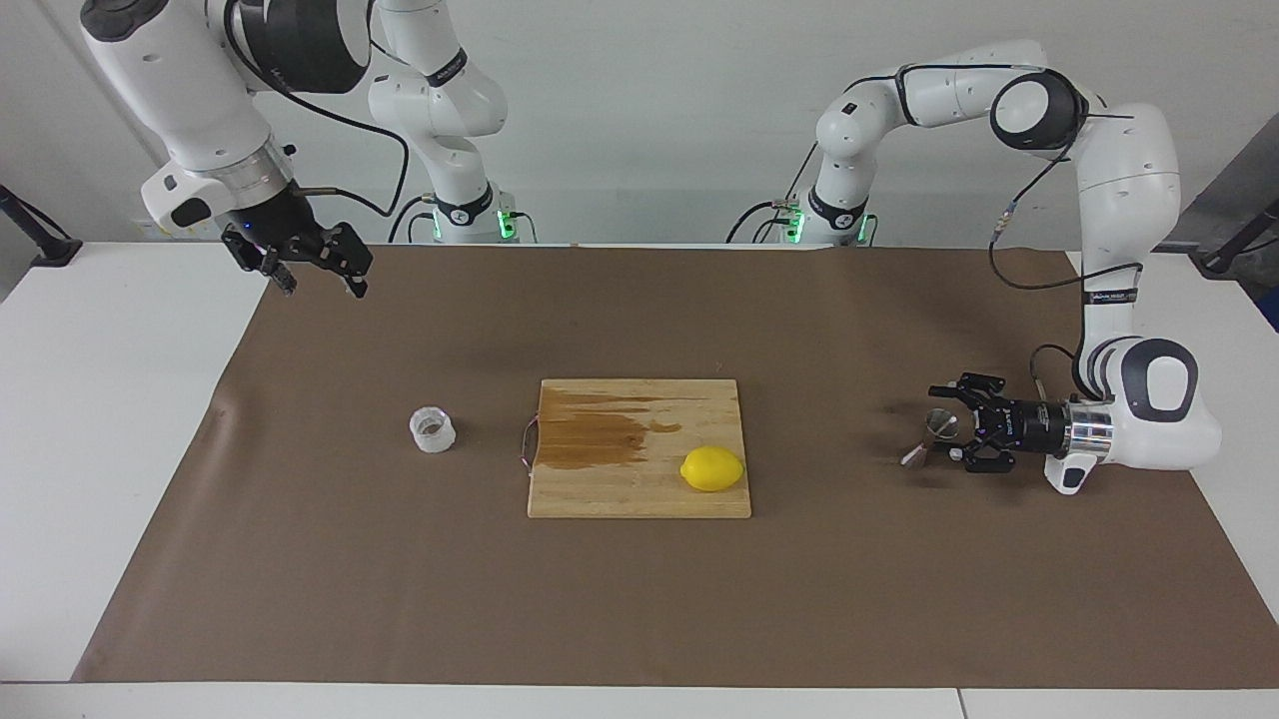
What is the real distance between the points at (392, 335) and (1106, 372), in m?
1.13
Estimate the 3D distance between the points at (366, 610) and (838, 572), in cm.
65.4
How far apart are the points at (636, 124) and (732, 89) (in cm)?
28.1
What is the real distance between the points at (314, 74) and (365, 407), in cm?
59.6
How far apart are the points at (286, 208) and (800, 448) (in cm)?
77.5
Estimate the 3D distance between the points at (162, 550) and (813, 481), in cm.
95.5
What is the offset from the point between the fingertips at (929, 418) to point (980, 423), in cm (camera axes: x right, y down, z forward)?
5.9, 0.4, -3.0
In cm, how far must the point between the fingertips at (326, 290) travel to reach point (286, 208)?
15.4
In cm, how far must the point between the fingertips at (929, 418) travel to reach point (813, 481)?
19.4
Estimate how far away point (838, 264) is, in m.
1.22
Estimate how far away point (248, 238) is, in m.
0.63
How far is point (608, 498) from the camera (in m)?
0.91
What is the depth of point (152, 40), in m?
0.47
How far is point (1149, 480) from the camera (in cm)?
96.3
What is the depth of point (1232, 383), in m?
1.07
